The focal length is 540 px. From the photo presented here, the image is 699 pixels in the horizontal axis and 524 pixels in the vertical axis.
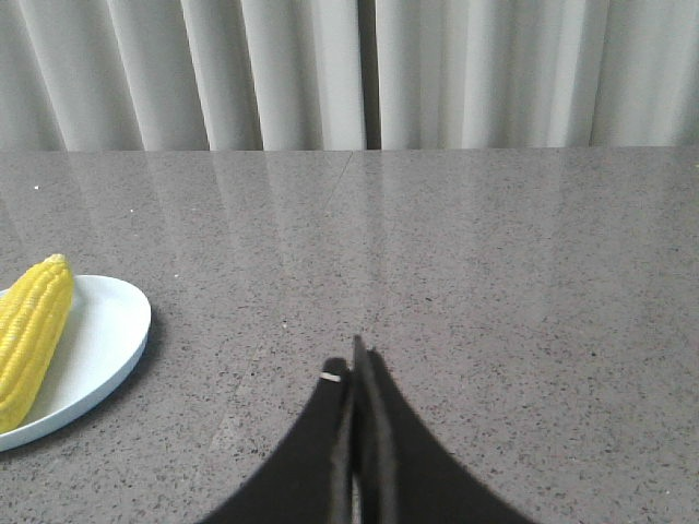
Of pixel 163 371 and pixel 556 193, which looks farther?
pixel 556 193

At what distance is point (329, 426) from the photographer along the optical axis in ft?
0.276

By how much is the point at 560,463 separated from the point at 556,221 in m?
0.299

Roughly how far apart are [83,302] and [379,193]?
333 millimetres

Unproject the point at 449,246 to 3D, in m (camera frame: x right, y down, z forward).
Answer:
(0.099, -0.003, 0.516)

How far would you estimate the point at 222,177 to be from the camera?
0.713 metres

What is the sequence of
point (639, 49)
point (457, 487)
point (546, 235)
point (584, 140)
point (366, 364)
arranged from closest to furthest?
point (457, 487), point (366, 364), point (546, 235), point (639, 49), point (584, 140)

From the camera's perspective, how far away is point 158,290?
48.2 cm

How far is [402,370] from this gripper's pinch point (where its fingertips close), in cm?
26.3

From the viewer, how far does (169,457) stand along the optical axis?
1.058 ft

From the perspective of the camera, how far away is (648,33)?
64.1 centimetres

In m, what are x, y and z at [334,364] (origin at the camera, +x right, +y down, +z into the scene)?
(-0.002, 0.023, 0.108)

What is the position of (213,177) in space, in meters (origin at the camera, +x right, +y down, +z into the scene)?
(-0.176, -0.096, 0.715)

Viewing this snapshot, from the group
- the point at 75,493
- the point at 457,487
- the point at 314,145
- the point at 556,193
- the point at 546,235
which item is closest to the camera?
the point at 457,487

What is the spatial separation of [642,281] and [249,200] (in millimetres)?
419

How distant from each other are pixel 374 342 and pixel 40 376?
0.229 metres

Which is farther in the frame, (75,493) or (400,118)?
(400,118)

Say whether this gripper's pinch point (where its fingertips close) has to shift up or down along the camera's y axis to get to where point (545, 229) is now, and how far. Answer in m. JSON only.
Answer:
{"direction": "up", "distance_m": 0.051}

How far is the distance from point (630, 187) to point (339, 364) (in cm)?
59.0

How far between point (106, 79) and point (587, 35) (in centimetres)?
66.3

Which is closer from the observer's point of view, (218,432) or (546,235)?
(218,432)

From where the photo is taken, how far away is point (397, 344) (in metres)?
0.396

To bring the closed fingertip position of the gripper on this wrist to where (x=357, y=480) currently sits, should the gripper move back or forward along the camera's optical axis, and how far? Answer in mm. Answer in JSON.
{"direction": "back", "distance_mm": 18}

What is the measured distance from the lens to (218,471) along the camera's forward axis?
31.1 cm

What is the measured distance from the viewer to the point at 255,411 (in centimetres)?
34.9

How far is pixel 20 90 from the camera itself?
83.6cm

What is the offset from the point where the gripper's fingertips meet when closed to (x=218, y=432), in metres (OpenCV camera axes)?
(-0.082, 0.082, 0.219)
